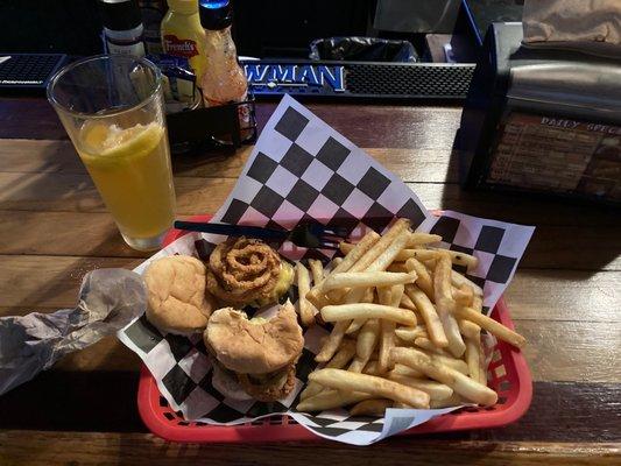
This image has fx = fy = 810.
By my estimate, the black plastic fork is 24.7 inches from the camera.
From where the picture was taken, point (295,115) is about 24.6 inches away.
The picture puts the red plastic basket at a depth of 20.8 inches.
The z-distance from the camera to the pile of french fries is 22.6 inches.
Measured in 3D, the distance from the french fry at (371,386) to the red plastic basket at (288,429) is 2.4 inches.
Seen from the camera, the tall drinking glass at (120,141) lies at a depth of 22.6 inches.
